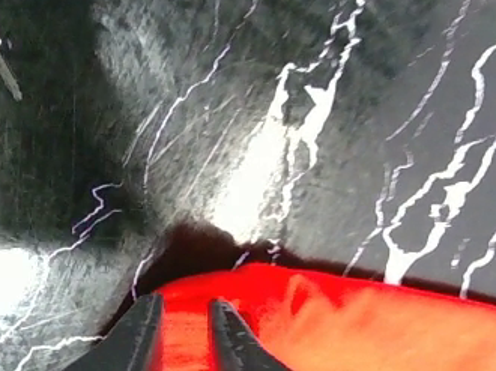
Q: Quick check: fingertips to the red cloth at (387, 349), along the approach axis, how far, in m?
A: Looking down the gripper's axis, the fingertips are behind the red cloth at (387, 349) by 0.019 metres.
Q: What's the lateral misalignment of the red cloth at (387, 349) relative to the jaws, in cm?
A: To be in line with the red cloth at (387, 349), the fingertips should slide 6.9 centimetres right.
